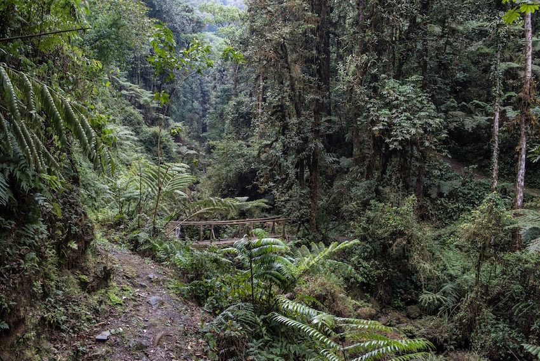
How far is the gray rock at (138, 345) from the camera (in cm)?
385.5
